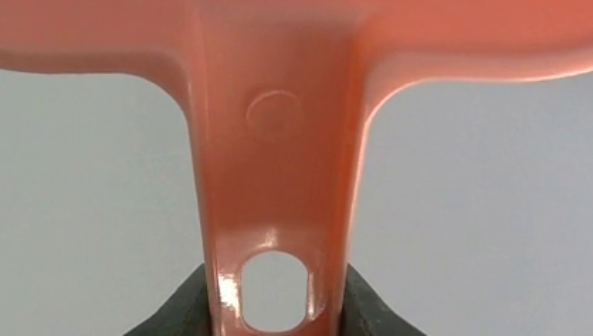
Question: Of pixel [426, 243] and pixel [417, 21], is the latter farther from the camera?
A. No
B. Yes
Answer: A

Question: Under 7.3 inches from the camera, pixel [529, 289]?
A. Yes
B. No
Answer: B

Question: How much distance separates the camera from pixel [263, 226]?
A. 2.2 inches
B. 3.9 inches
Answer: B

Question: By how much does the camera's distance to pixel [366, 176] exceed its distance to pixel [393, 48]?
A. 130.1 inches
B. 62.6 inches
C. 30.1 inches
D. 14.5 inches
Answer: D

